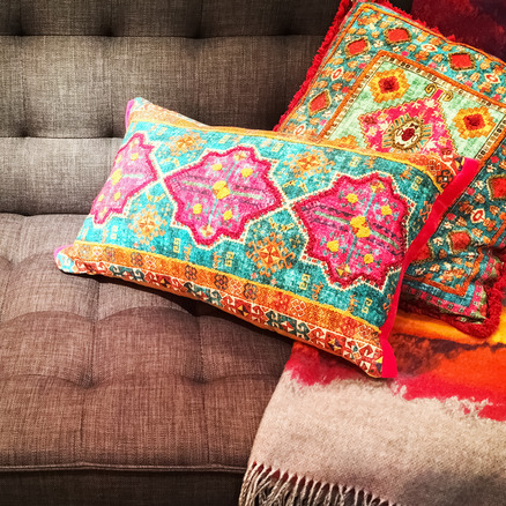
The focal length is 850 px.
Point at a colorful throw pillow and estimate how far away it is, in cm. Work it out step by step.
Location: (267, 227)
Edge pixels: (94, 202), (416, 251)
Apparent size = √((416 - 94)² + (251 - 202)²) = 326 px
True size ≈ 46.0 cm
Distance from the camera = focal length × true size / apparent size = 850 × 46.0 / 326 = 119.9 cm
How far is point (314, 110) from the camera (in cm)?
134.5
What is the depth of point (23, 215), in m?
1.61
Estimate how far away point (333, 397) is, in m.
1.14
